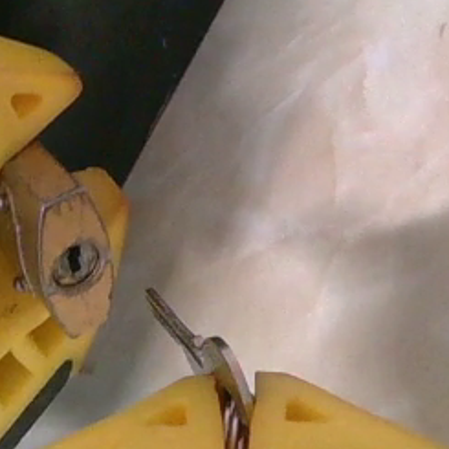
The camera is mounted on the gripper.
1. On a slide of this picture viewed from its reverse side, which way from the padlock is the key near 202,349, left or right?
left
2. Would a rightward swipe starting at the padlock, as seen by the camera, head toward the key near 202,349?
yes
